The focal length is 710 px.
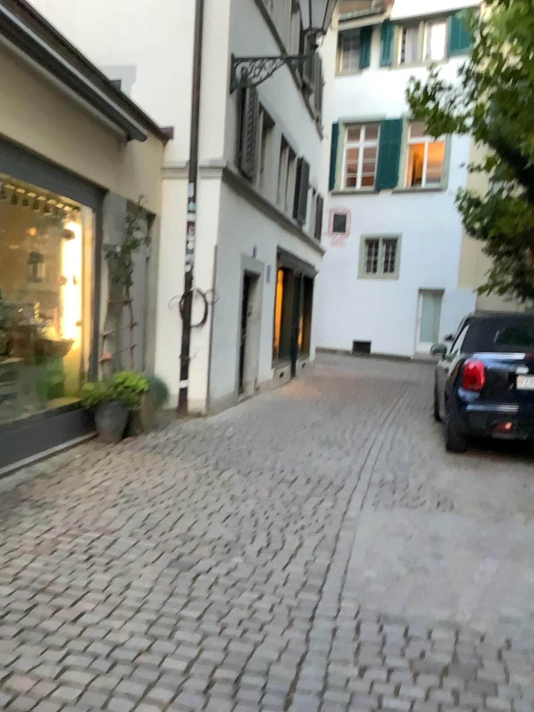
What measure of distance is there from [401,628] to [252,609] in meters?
0.63

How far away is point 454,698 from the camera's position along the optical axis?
239 cm

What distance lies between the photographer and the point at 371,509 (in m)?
4.62

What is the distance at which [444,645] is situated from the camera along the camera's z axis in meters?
2.77

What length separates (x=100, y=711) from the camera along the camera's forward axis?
2.16 m

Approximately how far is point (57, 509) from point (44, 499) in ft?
0.73

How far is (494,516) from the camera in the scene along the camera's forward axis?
454cm

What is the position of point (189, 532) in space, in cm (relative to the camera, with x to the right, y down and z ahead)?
(-43, 99, 391)

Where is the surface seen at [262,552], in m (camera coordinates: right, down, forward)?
(-0.02, 1.04, 3.70)

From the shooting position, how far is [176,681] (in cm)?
238

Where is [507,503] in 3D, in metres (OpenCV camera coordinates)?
(1.64, 1.00, 4.85)

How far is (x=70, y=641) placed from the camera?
258cm

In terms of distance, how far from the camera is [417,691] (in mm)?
2428

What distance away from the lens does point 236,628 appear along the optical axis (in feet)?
9.24
